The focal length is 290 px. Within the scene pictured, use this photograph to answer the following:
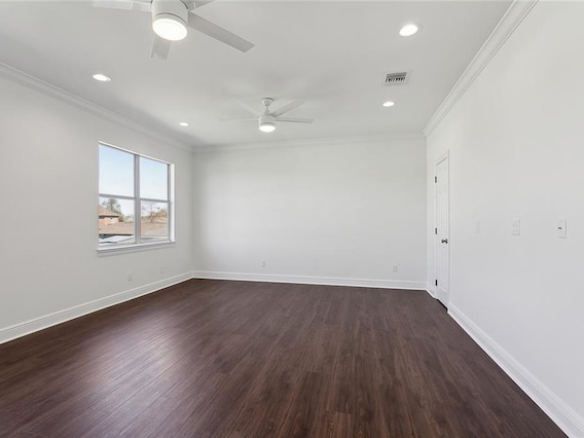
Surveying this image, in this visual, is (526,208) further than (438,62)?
No

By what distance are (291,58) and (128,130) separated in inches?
122

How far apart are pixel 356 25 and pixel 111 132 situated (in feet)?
12.1

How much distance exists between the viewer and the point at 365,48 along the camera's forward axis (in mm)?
2619

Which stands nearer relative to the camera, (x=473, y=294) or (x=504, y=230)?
(x=504, y=230)

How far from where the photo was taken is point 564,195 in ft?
5.90

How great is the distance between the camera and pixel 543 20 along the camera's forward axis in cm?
197

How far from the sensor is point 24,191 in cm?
299

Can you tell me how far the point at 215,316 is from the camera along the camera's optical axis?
371 cm

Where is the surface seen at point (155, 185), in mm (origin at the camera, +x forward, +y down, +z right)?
(5264, -631, -2585)

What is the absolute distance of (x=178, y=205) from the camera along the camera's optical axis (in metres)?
5.75

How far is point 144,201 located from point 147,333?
8.61ft

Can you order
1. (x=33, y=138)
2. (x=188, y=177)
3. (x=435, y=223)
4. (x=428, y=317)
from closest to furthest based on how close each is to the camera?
(x=33, y=138), (x=428, y=317), (x=435, y=223), (x=188, y=177)

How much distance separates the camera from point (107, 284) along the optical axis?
13.2ft

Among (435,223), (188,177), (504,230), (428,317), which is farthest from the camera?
(188,177)

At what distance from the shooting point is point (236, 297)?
15.2ft

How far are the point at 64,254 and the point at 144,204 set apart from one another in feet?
5.52

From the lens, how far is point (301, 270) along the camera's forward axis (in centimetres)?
574

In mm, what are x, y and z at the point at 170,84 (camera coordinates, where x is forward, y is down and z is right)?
(3235, -1553, -1418)

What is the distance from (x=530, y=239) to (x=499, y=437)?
1.30m

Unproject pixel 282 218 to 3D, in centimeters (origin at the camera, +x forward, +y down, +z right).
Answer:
(583, -1, -22)

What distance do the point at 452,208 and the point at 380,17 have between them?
2497mm

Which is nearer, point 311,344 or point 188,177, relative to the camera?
point 311,344
